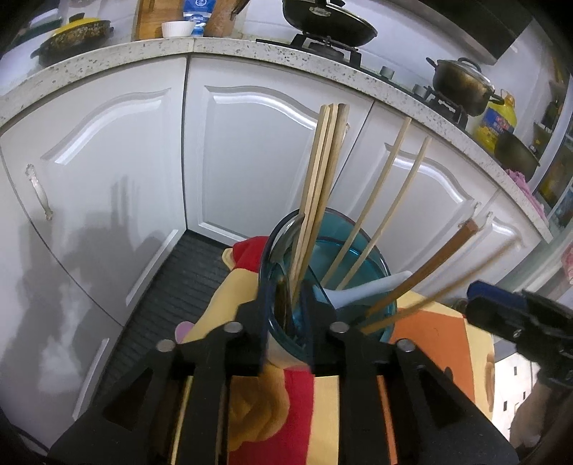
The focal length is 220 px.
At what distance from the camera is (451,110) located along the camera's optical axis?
1.666 ft

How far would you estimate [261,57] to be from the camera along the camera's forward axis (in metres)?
0.345

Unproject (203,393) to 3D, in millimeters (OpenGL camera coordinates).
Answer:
(-23, -45, -48)

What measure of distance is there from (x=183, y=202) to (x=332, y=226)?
0.693 m

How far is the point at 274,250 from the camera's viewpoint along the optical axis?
0.146 m

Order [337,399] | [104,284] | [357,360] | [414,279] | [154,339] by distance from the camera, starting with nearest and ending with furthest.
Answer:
[357,360] < [414,279] < [337,399] < [104,284] < [154,339]

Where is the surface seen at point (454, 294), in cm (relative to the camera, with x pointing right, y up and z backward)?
(75.2, -26.7, -72.6)

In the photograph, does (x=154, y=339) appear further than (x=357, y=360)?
Yes

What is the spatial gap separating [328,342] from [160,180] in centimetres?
61.8

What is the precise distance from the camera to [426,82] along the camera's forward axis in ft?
2.140

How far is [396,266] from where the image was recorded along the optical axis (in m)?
0.702

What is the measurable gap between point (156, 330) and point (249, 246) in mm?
554

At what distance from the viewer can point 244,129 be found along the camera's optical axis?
19.77 inches

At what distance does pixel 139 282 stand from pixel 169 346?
674 mm

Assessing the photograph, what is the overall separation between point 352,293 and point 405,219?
18.78 inches

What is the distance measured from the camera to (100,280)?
0.385 meters

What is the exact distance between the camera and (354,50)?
1.644ft

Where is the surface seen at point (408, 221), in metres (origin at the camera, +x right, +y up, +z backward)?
(0.361, 0.035, -0.566)

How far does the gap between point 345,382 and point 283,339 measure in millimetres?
79

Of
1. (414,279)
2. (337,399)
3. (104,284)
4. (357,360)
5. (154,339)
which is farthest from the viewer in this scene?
(154,339)

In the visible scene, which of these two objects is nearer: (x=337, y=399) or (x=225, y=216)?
(x=337, y=399)

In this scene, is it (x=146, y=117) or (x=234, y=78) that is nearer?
(x=146, y=117)

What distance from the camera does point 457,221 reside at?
50.8cm
